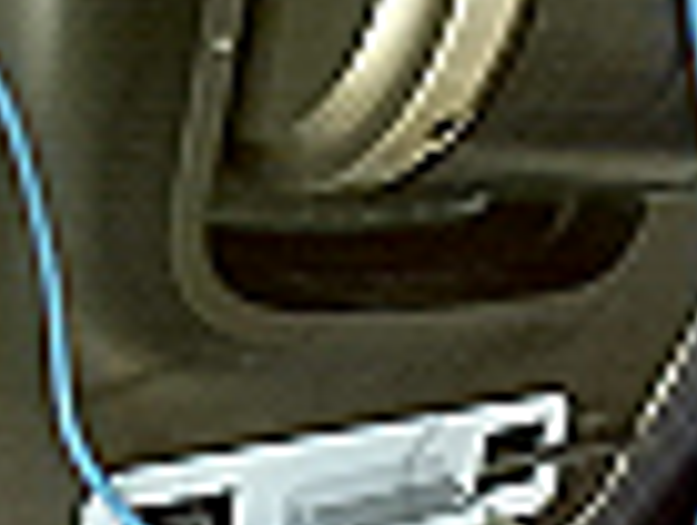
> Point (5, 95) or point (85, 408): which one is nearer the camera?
point (5, 95)
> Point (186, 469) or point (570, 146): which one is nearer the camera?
point (570, 146)
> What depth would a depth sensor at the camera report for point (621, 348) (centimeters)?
41.1
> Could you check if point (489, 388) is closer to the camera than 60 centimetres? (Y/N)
Y
